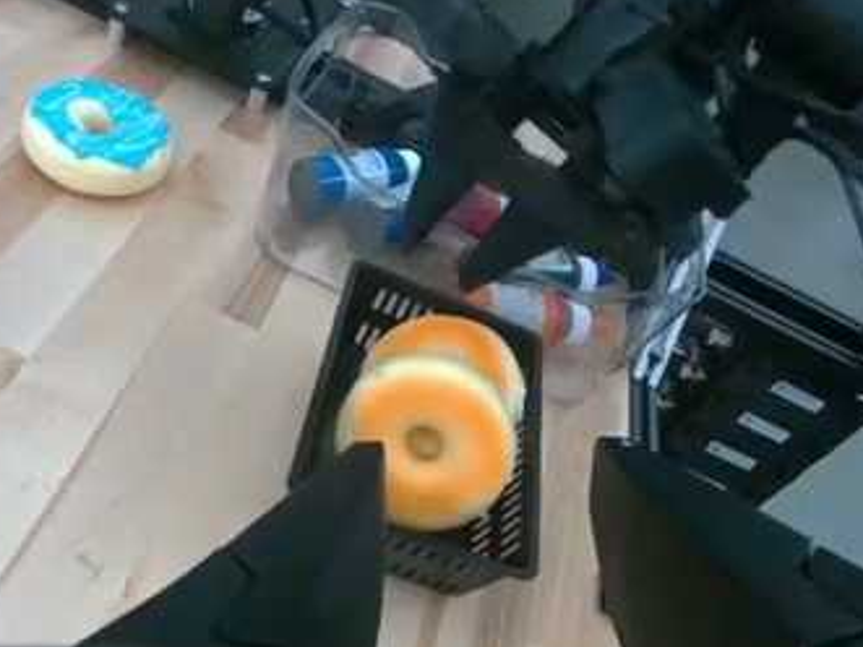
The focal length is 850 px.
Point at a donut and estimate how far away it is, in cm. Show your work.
Location: (95, 131)
Edge pixels: (22, 136), (170, 136)
Span in pixels = 170 - 22 = 148 px
Real span ≈ 7.9 cm
Distance = focal length · real span / span in pixels = 850 · 7.9 / 148 = 45.4 cm
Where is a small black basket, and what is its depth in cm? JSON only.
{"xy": [483, 551], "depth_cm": 38.5}
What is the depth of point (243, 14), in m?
0.587
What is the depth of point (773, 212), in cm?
311.1
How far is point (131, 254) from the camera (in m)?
0.460
